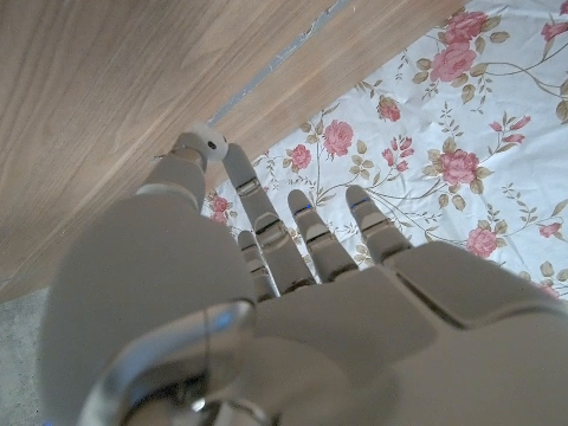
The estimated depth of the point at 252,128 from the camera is 43 centimeters.
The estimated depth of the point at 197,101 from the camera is 28 centimeters.
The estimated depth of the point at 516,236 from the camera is 47 centimeters.
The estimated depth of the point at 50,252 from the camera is 45 centimeters.
